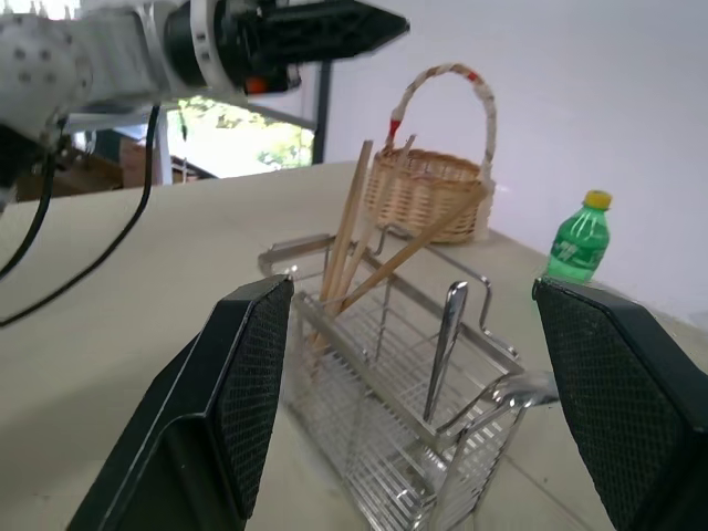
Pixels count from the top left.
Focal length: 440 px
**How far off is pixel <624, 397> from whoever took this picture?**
About 67 mm

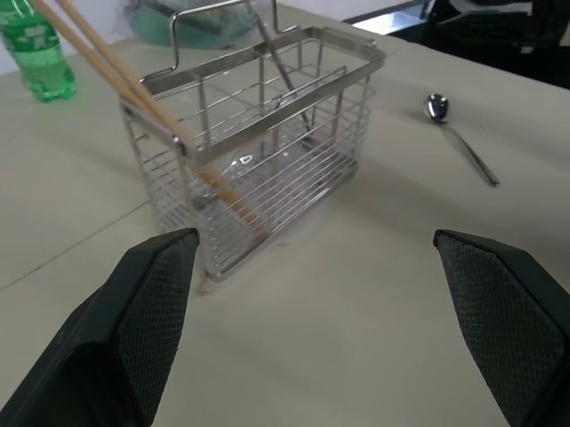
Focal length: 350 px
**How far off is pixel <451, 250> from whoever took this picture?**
About 95 mm

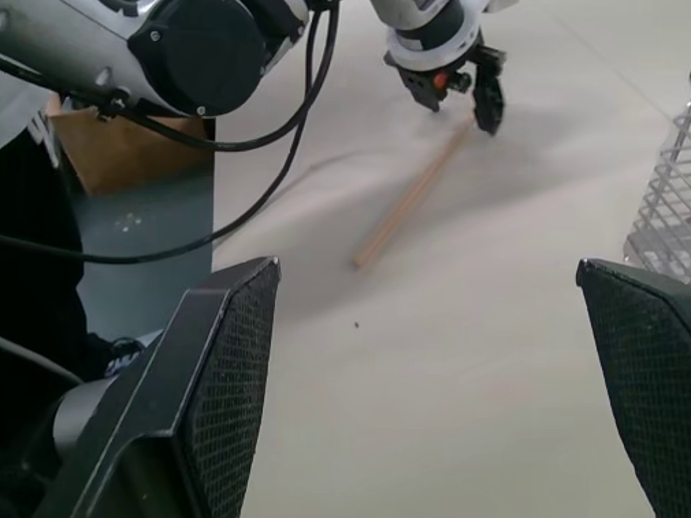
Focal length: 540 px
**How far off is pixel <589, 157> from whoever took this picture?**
About 431 mm

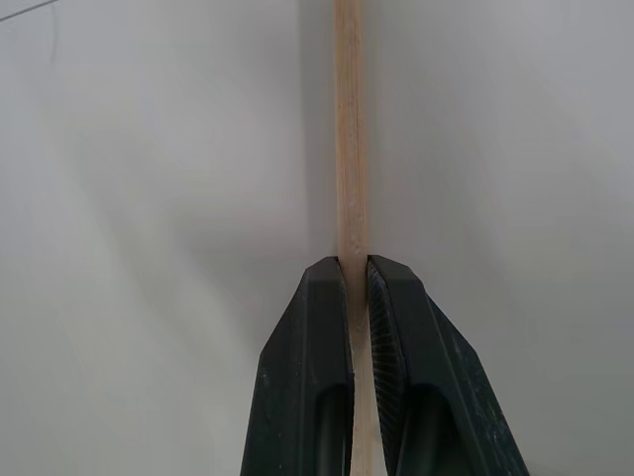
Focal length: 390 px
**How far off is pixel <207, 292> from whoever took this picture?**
About 109 mm

